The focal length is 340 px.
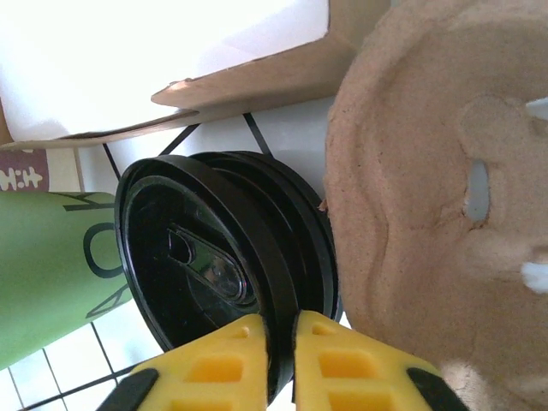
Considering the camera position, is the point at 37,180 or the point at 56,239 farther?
the point at 37,180

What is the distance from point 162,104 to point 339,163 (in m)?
0.062

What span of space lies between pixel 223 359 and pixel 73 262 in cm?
10.8

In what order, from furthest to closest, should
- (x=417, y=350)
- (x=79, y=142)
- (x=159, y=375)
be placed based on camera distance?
(x=79, y=142)
(x=417, y=350)
(x=159, y=375)

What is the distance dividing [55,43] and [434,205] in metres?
0.179

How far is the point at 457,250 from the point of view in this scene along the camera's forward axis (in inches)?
4.21

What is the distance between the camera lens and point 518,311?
0.321ft

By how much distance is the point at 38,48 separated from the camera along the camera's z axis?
0.165 metres

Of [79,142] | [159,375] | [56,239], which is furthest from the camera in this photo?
[79,142]

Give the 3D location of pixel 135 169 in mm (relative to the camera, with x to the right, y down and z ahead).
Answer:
(-47, -14, 114)

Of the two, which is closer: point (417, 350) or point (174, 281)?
point (417, 350)

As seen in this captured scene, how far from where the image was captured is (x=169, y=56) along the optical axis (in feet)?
0.402

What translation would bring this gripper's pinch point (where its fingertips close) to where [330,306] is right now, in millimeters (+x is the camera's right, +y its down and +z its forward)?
(18, -1, 23)

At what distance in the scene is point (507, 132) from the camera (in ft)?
0.322

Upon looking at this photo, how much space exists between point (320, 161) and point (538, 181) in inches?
2.76

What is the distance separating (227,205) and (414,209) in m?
0.048

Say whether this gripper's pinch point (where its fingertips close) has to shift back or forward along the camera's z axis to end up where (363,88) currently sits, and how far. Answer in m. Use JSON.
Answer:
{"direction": "back", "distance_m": 0.020}

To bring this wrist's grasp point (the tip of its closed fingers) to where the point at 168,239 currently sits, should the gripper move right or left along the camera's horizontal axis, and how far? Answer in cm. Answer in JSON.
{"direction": "left", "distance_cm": 4.6}

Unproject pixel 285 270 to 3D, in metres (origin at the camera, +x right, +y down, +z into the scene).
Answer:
(0.003, 0.016, 0.090)

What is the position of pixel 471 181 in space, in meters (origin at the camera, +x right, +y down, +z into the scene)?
(0.061, -0.009, 0.103)

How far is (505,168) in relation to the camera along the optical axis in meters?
0.101

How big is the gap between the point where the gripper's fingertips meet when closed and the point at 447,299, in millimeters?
50

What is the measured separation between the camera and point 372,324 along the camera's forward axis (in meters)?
0.089

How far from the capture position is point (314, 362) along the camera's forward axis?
0.215ft

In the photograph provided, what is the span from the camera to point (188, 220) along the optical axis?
13.3 cm
